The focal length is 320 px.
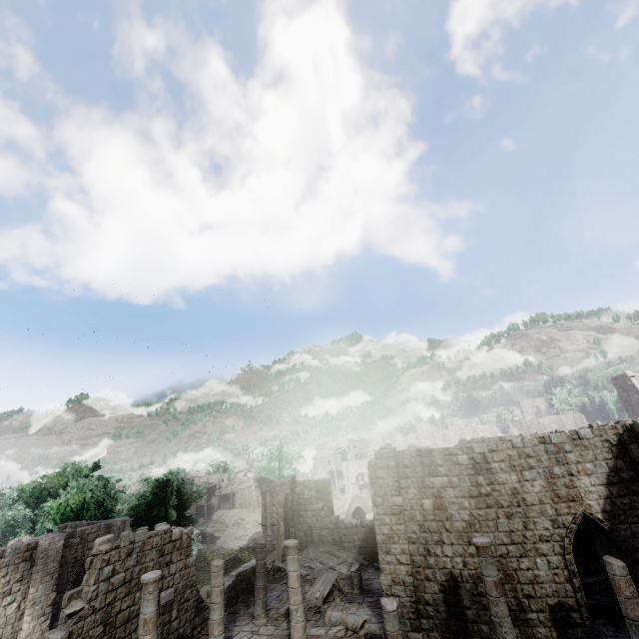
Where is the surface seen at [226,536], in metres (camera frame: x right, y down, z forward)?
(-17.77, 41.33, 60.81)

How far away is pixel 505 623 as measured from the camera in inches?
379

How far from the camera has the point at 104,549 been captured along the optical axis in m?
11.8

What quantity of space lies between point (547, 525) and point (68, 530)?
91.4 feet

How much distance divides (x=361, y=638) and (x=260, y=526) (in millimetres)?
52398

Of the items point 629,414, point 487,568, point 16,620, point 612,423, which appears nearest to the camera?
point 487,568

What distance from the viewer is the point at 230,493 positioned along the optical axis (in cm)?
7269

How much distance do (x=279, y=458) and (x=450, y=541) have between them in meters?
65.9

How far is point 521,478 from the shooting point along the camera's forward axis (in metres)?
13.1

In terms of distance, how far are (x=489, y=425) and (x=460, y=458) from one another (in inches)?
1939

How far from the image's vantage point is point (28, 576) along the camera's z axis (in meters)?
18.8

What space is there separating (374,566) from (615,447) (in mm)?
15470

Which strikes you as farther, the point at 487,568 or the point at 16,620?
the point at 16,620

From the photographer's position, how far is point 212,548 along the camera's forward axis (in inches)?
2098

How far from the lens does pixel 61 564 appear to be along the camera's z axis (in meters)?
20.4

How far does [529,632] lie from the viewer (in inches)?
454

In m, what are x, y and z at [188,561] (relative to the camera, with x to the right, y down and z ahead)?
(-6.16, 11.36, 14.98)

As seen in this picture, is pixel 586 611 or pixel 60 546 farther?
pixel 60 546

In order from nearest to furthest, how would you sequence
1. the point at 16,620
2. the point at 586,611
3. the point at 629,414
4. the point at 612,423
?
the point at 586,611 → the point at 612,423 → the point at 16,620 → the point at 629,414

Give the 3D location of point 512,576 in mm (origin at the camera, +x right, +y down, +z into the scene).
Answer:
(7360, 9795, 12172)

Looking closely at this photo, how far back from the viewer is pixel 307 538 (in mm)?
23797

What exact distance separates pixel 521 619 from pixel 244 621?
12.3m

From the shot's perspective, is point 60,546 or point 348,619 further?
point 60,546
